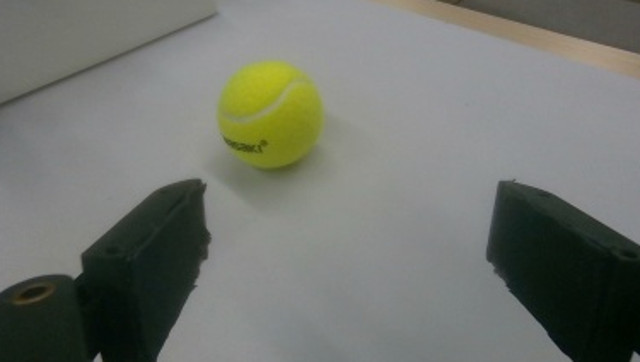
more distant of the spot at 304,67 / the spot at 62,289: the spot at 304,67
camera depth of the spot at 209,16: 16.5 inches
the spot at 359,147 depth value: 10.4 inches
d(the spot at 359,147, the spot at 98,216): 6.9 inches
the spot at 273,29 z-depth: 15.6 inches
